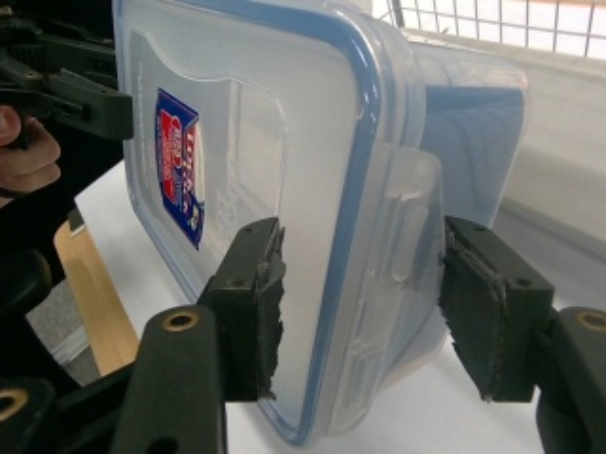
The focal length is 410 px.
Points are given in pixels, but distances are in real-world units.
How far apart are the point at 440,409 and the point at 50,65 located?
0.987 ft

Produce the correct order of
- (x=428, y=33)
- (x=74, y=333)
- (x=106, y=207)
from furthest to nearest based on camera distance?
1. (x=74, y=333)
2. (x=106, y=207)
3. (x=428, y=33)

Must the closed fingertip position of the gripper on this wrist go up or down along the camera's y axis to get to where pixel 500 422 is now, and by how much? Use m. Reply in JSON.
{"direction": "down", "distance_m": 0.095}

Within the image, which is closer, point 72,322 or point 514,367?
point 514,367

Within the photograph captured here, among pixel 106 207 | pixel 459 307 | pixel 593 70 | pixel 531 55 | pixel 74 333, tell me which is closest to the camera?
pixel 459 307

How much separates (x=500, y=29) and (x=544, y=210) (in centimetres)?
22.3

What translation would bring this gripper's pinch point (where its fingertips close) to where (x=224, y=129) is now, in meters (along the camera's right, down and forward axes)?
(-0.043, -0.042, 0.040)

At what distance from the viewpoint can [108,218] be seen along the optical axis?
47.3 cm

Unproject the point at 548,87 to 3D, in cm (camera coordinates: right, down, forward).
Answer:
(19.3, -10.9, 31.1)

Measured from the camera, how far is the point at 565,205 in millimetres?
247

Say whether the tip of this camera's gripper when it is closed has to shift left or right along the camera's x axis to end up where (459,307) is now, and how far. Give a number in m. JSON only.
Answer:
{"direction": "right", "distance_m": 0.018}

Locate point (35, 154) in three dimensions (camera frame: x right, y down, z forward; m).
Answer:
(-0.174, -0.048, 0.276)

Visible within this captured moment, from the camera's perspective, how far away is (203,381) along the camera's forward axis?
5.5 centimetres

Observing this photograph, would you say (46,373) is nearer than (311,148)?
No

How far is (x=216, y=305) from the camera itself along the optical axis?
70 mm

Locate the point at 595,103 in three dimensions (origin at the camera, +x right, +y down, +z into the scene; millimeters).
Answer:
(212, -90, 285)

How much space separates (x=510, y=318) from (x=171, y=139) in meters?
0.17

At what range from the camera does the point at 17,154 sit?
271mm

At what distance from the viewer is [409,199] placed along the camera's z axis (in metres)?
0.09

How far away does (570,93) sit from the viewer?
300 millimetres

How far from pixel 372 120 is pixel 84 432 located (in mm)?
68

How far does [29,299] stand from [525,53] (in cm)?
51.9

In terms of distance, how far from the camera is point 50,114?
0.22 meters

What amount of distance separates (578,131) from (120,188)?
18.46 inches

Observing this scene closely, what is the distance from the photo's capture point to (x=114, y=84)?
0.26 m

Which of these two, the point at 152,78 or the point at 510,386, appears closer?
the point at 510,386

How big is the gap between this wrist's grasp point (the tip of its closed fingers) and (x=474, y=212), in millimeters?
43
